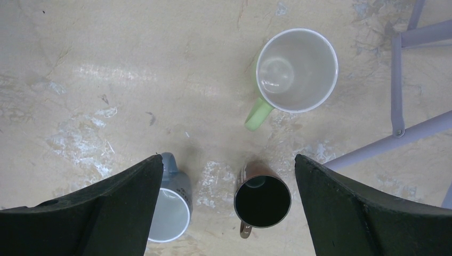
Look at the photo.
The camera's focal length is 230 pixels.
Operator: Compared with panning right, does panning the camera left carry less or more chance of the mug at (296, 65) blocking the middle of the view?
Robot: less
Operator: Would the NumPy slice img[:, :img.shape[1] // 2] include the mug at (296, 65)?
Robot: no
